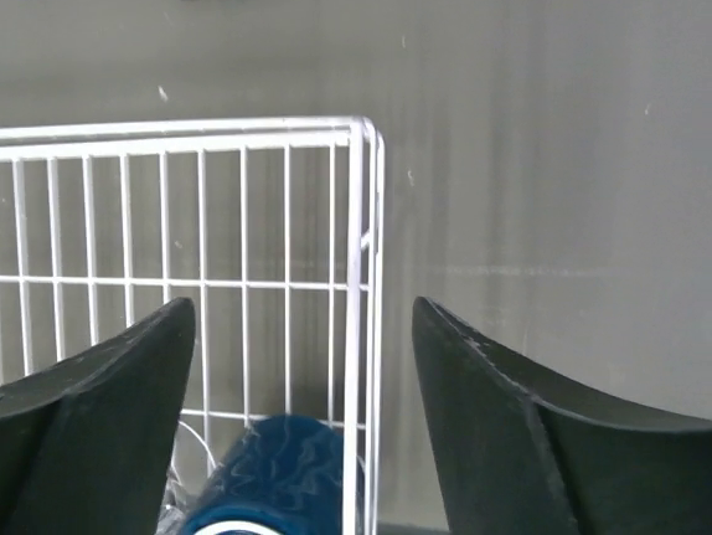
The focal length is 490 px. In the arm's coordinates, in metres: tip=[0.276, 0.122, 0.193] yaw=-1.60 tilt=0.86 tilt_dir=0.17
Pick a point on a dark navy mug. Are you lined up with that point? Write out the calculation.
Dark navy mug: at (278, 482)
Spot straight below the gripper: (363, 262)
Error right in the picture ≈ -0.029 m
Error up in the picture ≈ -0.100 m
Picture right, in the arm's axes = (cos(yaw), sin(yaw)) = (cos(-1.60), sin(-1.60)) = (-0.029, -1.000)
Picture up, in the arm's axes = (-sin(yaw), cos(yaw)) = (1.000, -0.029)
Move = error right × picture right + error up × picture up = -0.029 × (-0.029, -1.000) + (-0.100) × (1.000, -0.029) = (-0.099, 0.032) m
New position = tip + move = (0.276, 0.122) + (-0.099, 0.032) = (0.177, 0.154) m
Length of the move = √((-0.099)² + 0.032²) = 0.104 m
Lined up (within 0.02 m)? 0.104 ≥ 0.02, so no
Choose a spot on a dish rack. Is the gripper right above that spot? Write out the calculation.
Dish rack: at (62, 231)
Spot straight below the gripper: (363, 262)
Error right in the picture ≈ -0.230 m
Error up in the picture ≈ 0.017 m
Picture right, in the arm's axes = (cos(yaw), sin(yaw)) = (cos(-1.60), sin(-1.60)) = (-0.029, -1.000)
Picture up, in the arm's axes = (-sin(yaw), cos(yaw)) = (1.000, -0.029)
Move = error right × picture right + error up × picture up = -0.230 × (-0.029, -1.000) + 0.017 × (1.000, -0.029) = (0.024, 0.230) m
New position = tip + move = (0.276, 0.122) + (0.024, 0.230) = (0.300, 0.352) m
Length of the move = √(0.024² + 0.230²) = 0.231 m
Lined up (within 0.02 m)? 0.231 ≥ 0.02, so no
